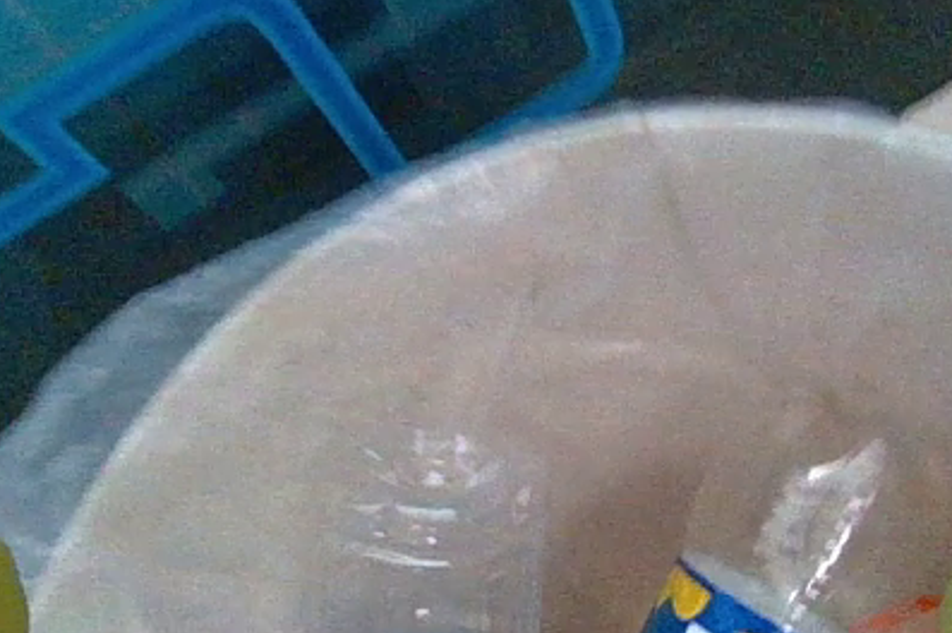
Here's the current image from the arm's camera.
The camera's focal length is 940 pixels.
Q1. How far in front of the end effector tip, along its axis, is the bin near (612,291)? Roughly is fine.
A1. 15 centimeters

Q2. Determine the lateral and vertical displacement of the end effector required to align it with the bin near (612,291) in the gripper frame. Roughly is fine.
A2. right 3 centimeters / down 5 centimeters

